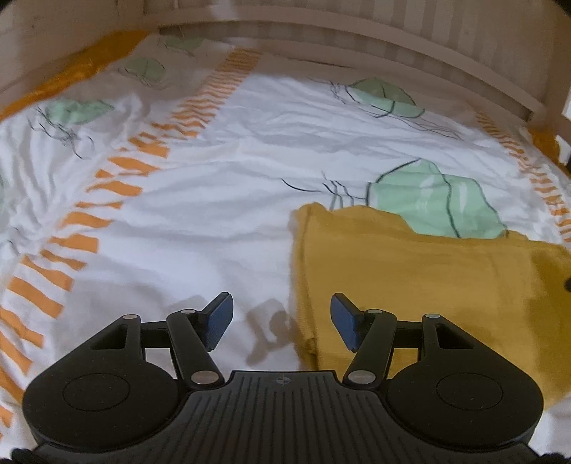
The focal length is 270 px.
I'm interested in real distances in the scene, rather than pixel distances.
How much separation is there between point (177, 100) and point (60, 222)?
36.5cm

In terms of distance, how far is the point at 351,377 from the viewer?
6.1cm

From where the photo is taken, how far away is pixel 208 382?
59mm

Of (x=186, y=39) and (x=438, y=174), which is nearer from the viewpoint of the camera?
(x=438, y=174)

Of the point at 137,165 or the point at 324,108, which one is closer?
the point at 137,165

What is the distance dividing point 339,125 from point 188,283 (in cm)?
38.8

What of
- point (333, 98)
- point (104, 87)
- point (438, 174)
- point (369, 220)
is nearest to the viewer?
point (369, 220)

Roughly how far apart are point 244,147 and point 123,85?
1.165 ft

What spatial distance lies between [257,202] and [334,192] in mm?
92

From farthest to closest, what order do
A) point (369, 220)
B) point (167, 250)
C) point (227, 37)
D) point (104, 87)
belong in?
point (227, 37) > point (104, 87) > point (369, 220) > point (167, 250)

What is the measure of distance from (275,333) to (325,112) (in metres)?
0.451

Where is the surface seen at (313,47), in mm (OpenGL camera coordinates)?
(112, 684, -768)

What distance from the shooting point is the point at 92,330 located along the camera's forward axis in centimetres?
15.6

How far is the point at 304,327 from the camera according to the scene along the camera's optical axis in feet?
0.593

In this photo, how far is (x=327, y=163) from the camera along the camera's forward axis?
340mm

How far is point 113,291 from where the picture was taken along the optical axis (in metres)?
0.183

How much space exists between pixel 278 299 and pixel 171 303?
8.2cm

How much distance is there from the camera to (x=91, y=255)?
20.4 cm

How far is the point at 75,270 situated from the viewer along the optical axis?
190 mm

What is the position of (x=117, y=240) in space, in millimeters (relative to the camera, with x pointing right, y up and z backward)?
(-157, -1, -219)

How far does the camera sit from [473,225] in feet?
0.965

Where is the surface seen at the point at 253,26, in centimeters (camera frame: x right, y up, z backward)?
(-10.6, 77.8, -74.1)

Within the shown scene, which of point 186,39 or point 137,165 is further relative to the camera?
point 186,39
